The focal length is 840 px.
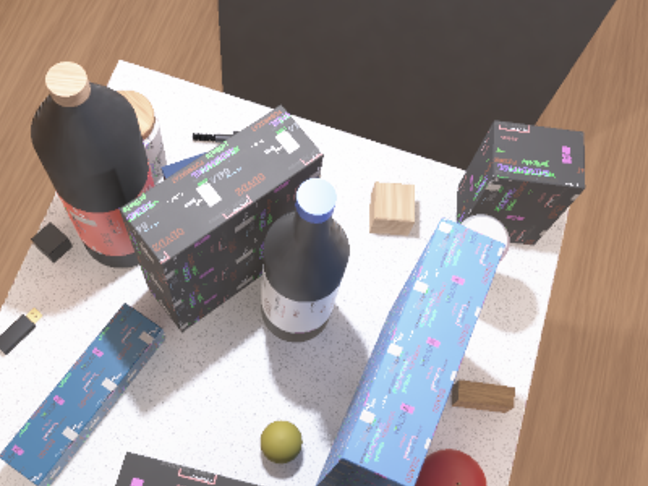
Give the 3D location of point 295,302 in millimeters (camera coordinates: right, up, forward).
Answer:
(-25, -54, 765)

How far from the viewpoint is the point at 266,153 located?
73.5 cm

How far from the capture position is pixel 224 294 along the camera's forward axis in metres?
0.884

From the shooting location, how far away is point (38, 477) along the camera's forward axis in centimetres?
79.5

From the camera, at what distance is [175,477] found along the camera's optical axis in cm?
55.5

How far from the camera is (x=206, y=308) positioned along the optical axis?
0.884 m

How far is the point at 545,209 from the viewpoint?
0.872 meters

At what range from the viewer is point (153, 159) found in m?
0.899

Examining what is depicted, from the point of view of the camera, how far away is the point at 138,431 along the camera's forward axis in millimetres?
857

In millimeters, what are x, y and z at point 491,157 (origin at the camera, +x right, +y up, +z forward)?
(165, 84, 828)

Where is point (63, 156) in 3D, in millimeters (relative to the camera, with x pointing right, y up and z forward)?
(-209, 70, 687)

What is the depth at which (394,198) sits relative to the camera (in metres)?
0.923

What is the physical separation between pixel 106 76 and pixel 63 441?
117.2 cm
